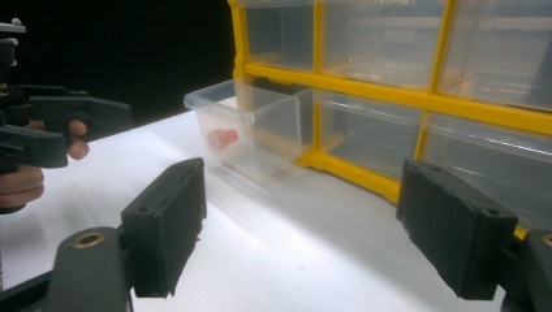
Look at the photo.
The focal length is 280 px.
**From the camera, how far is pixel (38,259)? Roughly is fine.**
10 inches

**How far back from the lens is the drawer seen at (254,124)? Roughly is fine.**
11 inches

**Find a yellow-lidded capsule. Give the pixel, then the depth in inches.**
not in this picture

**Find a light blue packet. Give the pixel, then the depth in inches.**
no light blue packet in this image

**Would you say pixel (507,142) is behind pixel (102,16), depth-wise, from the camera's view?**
no

